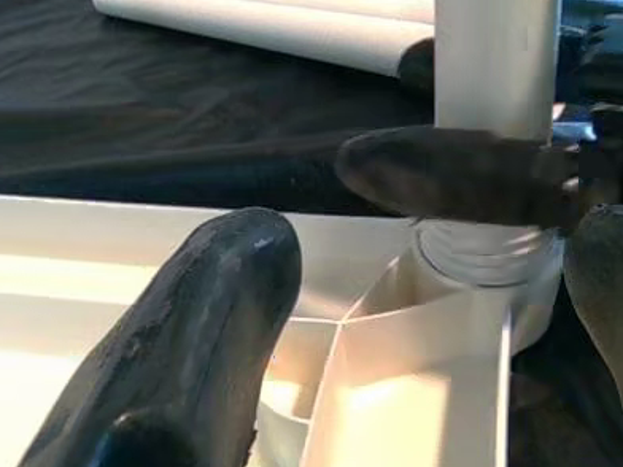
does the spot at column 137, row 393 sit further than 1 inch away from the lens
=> Yes.
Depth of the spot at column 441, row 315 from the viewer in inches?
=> 8.6 inches.
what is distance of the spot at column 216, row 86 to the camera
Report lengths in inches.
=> 17.7 inches.
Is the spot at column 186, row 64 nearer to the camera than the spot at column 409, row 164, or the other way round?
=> The spot at column 409, row 164.
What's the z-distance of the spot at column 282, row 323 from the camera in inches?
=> 3.8 inches.
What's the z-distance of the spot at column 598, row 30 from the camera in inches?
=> 7.8 inches.
